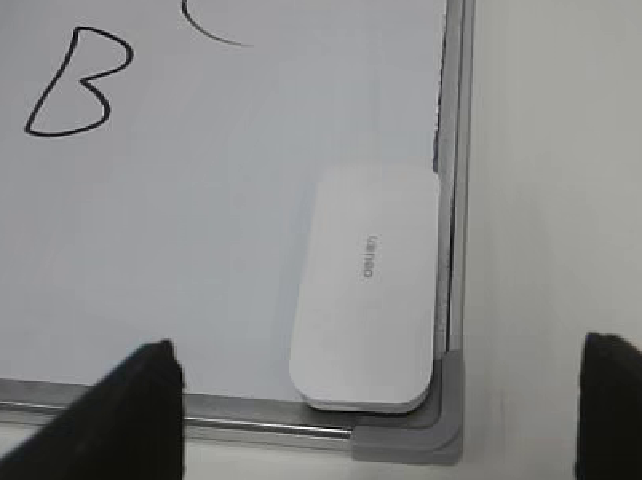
Q: Must the end effector translate rightward to align with the grey corner cap? True or false?
A: true
Q: What's the approach-axis offset to the eraser from the fingertips (cm)?
A: 21.8
Q: Based on the wrist camera, what up or down move of the end effector aligns it with the grey corner cap (cm)? Use signs: + is up.
A: -13.7
Q: How far in front of the tool tip does the grey corner cap sit along the approach axis, ignoring sideways offset (cm)?
A: 15.8
